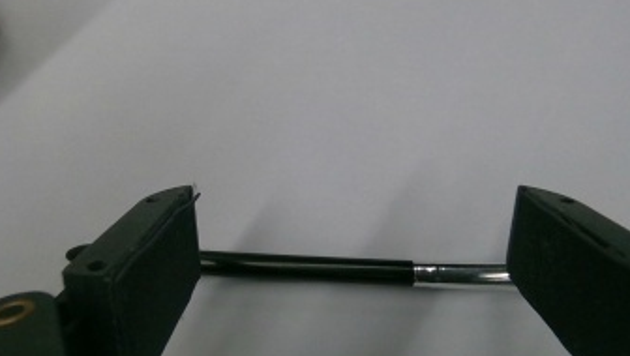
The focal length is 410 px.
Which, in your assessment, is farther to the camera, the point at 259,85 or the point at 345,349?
the point at 259,85

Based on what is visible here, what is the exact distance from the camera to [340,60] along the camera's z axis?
153mm

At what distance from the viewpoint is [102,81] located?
151 millimetres

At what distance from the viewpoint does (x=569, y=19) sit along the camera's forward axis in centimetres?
16.0

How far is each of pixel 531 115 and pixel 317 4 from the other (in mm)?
91

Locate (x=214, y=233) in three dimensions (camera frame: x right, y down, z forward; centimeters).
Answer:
(-3.2, 1.7, 12.7)

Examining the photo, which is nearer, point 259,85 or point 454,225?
point 454,225

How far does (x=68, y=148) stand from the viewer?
0.459 feet

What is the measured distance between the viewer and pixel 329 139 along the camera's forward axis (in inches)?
5.51

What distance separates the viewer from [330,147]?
5.47 inches

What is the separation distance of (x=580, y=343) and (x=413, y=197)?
6.4cm

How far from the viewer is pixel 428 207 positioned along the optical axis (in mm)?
130

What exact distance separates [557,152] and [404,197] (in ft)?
0.182

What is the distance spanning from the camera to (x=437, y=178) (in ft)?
0.439

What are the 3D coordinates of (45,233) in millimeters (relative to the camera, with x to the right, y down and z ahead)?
(-86, 18, 128)

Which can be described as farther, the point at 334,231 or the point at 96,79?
the point at 96,79
